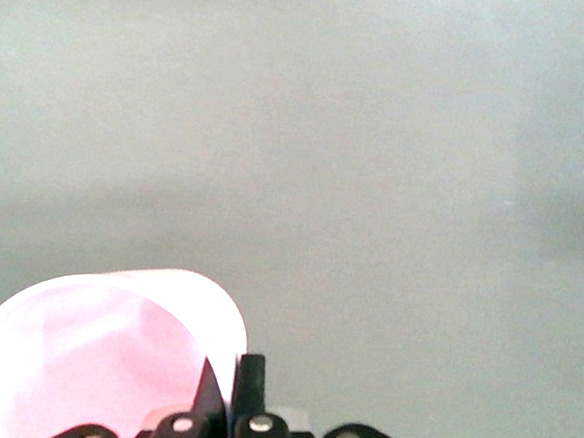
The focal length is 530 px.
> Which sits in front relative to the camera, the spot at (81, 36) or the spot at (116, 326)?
The spot at (116, 326)
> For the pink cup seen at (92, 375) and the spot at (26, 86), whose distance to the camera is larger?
The spot at (26, 86)
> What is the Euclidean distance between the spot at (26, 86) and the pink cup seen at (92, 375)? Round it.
42 centimetres
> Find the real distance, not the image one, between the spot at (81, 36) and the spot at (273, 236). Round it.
29 centimetres
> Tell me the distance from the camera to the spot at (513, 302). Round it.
61 centimetres
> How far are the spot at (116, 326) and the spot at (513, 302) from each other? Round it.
50 centimetres
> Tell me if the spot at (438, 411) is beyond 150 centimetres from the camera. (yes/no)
No
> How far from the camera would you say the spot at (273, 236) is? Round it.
58 centimetres
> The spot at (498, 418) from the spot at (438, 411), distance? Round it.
7 centimetres
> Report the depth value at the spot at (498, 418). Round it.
66 centimetres
